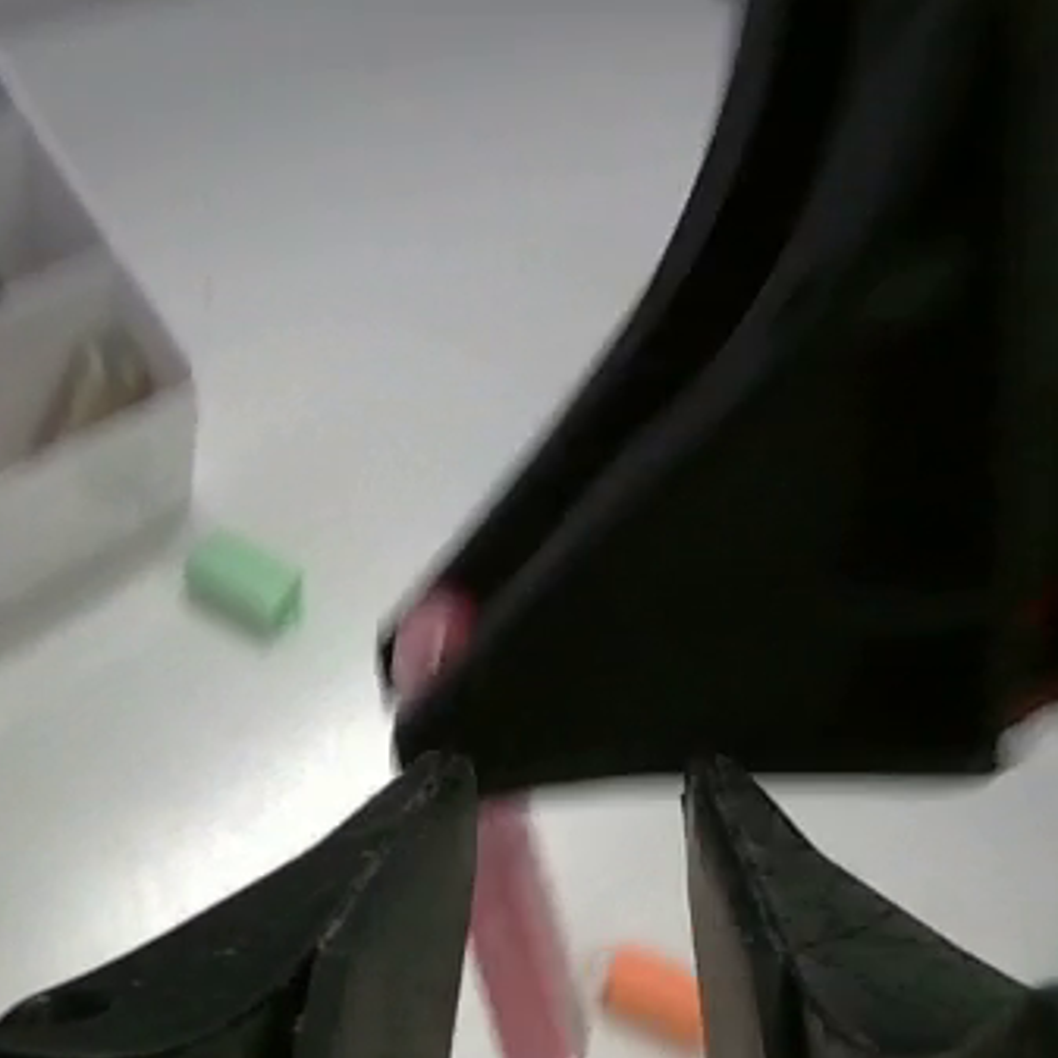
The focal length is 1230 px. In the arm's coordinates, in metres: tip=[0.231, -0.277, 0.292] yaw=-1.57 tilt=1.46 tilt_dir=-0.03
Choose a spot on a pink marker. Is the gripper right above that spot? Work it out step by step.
Pink marker: at (513, 915)
Where the gripper would land: (569, 788)
Gap right in the picture ~ -0.003 m
Gap up in the picture ~ -0.008 m
Picture right, in the arm's axes = (cos(yaw), sin(yaw)) = (cos(-1.57), sin(-1.57)) = (0.001, -1.000)
Picture up, in the arm's axes = (-sin(yaw), cos(yaw)) = (1.000, 0.001)
Move = gap right * picture right + gap up * picture up = -0.003 * (0.001, -1.000) + (-0.008) * (1.000, 0.001) = (-0.008, 0.003) m
New position = tip + move = (0.231, -0.277) + (-0.008, 0.003) = (0.223, -0.274) m
Length of the move = sqrt((-0.008)**2 + 0.003**2) = 0.009 m
Lined up (within 0.02 m)? 0.009 < 0.02, so yes
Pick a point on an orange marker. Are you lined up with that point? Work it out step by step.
Orange marker: at (648, 987)
Where the gripper would land: (569, 788)
Gap right in the picture ~ 0.086 m
Gap up in the picture ~ 0.059 m (measured parallel to the ground, though from here the point appears below the landing spot)
Picture right, in the arm's axes = (cos(yaw), sin(yaw)) = (cos(-1.57), sin(-1.57)) = (0.001, -1.000)
Picture up, in the arm's axes = (-sin(yaw), cos(yaw)) = (1.000, 0.001)
Move = gap right * picture right + gap up * picture up = 0.086 * (0.001, -1.000) + 0.059 * (1.000, 0.001) = (0.059, -0.086) m
New position = tip + move = (0.231, -0.277) + (0.059, -0.086) = (0.290, -0.363) m
Length of the move = sqrt(0.059**2 + (-0.086)**2) = 0.104 m
Lined up (within 0.02 m)? 0.104 >= 0.02, so no
